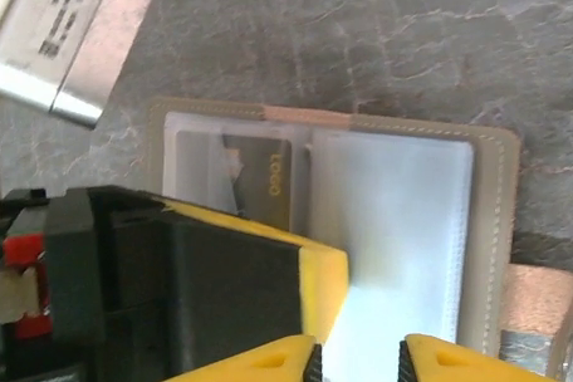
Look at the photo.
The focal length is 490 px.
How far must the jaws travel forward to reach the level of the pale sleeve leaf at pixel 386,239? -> 68 mm.
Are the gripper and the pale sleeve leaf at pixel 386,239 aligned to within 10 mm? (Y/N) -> N.
